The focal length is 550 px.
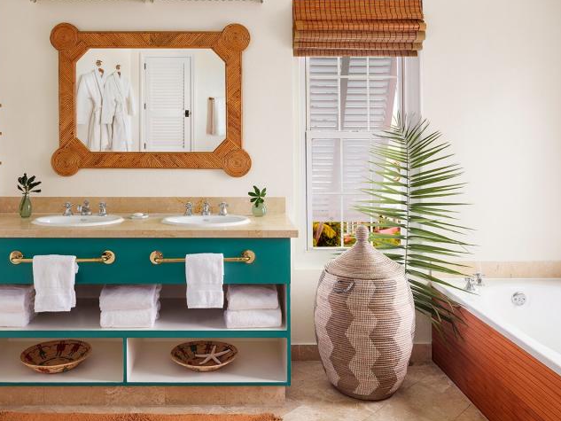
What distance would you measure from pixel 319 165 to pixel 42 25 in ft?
6.10

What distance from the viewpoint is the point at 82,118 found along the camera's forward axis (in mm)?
3275

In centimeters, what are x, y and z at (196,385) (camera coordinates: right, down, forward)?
(-42, 87, 281)

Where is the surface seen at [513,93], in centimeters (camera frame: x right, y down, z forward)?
(143, -72, 331)

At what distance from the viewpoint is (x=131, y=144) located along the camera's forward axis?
3282 millimetres

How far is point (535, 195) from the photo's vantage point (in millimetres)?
3360

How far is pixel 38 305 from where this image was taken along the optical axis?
2702 mm

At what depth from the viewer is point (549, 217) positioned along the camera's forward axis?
3.37 m

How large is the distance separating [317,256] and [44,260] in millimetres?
1575

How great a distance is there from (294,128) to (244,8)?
2.56ft

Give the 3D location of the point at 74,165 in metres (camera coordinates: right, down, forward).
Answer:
(-1.22, -0.27, 3.28)

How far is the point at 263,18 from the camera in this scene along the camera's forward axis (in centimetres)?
326

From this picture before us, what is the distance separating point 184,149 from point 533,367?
2.15m

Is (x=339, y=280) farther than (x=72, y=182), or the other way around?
(x=72, y=182)

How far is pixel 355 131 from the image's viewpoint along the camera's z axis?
3.43 m

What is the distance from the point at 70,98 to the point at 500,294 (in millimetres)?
2744

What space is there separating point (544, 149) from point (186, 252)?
2246mm

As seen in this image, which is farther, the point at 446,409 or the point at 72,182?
the point at 72,182

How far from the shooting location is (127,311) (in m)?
2.78

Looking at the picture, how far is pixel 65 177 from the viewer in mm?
3308

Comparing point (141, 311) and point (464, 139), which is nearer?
point (141, 311)
